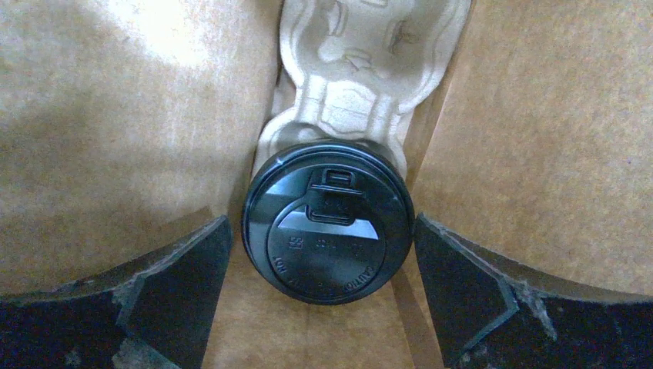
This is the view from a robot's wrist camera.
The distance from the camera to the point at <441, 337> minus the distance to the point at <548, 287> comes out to 1.7 in.
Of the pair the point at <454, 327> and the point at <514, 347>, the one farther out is the point at <454, 327>.
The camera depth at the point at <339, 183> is 5.6 in.
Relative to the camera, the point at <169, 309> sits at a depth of 3.6 in.
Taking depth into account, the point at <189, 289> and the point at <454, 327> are 3.3 in apart.
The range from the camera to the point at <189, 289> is 4.1 in.
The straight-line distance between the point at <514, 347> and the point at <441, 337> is 1.9 in.
